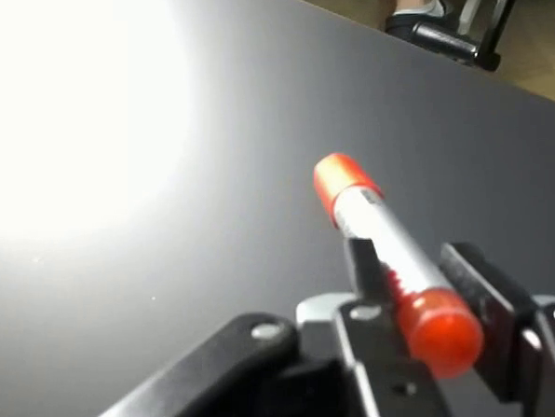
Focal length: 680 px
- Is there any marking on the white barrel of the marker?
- Yes, it has some red printing near one end and a small dark marking near the other.
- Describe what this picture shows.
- A black gripper is at a marker with a white barrel and red-orange ends, above a dark grey table with a bright glare on it, and part of someone's foot is visible near the top right.
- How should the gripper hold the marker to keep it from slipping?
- Close the jaws firmly around the middle of its barrel.
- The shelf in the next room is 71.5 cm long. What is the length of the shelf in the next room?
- 71.5 cm
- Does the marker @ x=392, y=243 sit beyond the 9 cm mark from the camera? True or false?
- True
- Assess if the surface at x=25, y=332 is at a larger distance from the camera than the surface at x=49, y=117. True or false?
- False
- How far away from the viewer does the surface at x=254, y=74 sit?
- About 43.1 cm
